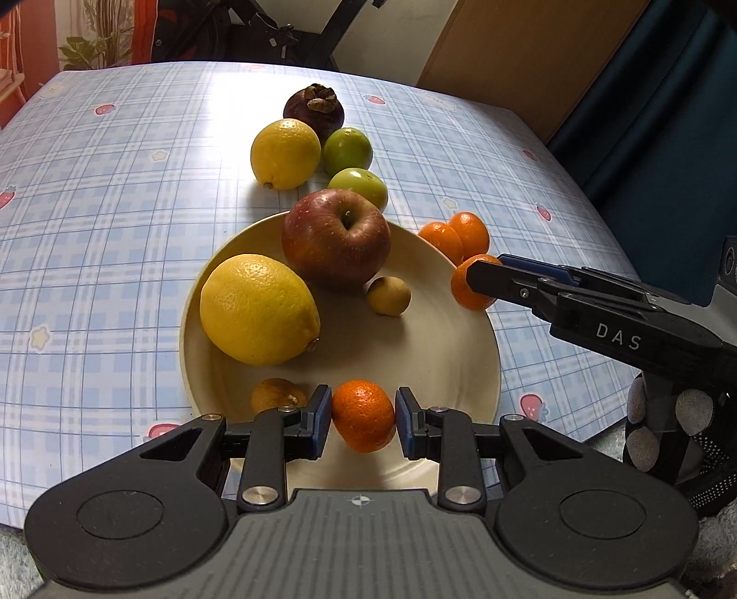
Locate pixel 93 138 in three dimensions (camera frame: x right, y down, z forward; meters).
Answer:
(-0.276, -0.178, 0.238)

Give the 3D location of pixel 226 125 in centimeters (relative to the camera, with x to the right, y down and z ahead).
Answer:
(-13.9, -19.2, 29.7)

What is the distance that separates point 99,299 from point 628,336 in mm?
292

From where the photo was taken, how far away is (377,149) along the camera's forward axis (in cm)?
34.2

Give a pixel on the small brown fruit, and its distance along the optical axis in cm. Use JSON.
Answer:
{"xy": [276, 395], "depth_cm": 16.4}

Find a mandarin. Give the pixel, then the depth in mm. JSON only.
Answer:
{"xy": [363, 421], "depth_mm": 135}

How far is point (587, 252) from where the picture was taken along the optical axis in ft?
1.267

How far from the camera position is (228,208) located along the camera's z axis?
0.246 m

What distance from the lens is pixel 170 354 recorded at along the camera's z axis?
0.594 ft

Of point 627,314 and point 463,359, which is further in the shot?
point 463,359

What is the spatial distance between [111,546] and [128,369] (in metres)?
0.162

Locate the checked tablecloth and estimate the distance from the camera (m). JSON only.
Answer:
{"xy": [92, 184], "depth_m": 0.215}

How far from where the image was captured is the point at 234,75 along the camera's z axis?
0.358 m

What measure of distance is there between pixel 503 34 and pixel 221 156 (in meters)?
0.594

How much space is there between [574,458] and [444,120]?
19.39 inches

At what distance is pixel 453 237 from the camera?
0.849 ft

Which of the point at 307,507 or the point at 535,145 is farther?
the point at 535,145

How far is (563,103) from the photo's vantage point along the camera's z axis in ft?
1.768

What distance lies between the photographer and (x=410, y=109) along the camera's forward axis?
1.394ft

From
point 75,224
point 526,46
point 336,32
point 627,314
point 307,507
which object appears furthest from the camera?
point 336,32
